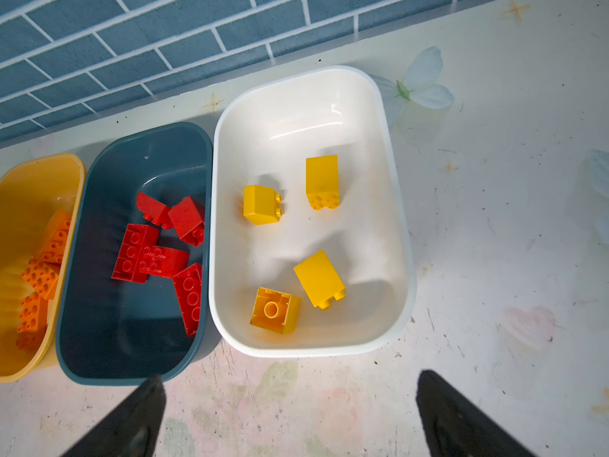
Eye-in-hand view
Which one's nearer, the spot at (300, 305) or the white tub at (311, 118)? spot at (300, 305)
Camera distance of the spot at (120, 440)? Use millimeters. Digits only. 65
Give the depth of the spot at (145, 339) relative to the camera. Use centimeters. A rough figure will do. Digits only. 28
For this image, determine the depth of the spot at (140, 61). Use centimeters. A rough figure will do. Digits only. 38
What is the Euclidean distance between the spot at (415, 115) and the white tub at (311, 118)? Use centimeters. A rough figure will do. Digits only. 12
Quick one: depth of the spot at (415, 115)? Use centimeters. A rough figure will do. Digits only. 30
